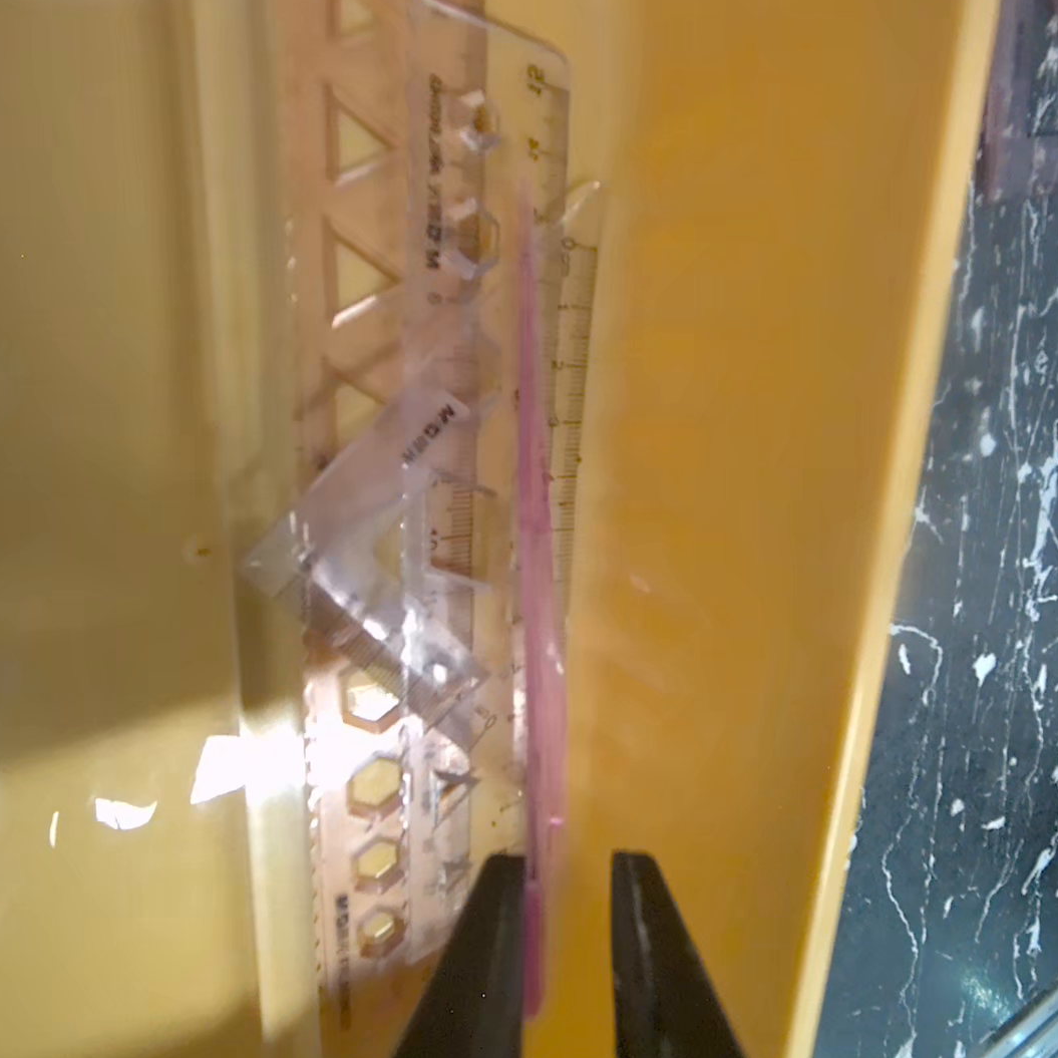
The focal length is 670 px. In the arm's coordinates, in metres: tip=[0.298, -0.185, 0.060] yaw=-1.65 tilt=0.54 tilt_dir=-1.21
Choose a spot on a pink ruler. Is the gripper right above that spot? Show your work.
Pink ruler: pixel (538, 547)
Where the gripper would land: (471, 734)
Error right in the picture ≈ 0.014 m
Error up in the picture ≈ 0.034 m
Picture right, in the arm's axes = (cos(yaw), sin(yaw)) = (cos(-1.65), sin(-1.65)) = (-0.079, -0.997)
Picture up, in the arm's axes = (-sin(yaw), cos(yaw)) = (0.997, -0.079)
Move = error right × picture right + error up × picture up = 0.014 × (-0.079, -0.997) + 0.034 × (0.997, -0.079) = (0.033, -0.017) m
New position = tip + move = (0.298, -0.185) + (0.033, -0.017) = (0.331, -0.202) m
Distance to move = √(0.033² + (-0.017)²) = 0.037 m
Lined up (within 0.02 m)? 0.037 ≥ 0.02, so no
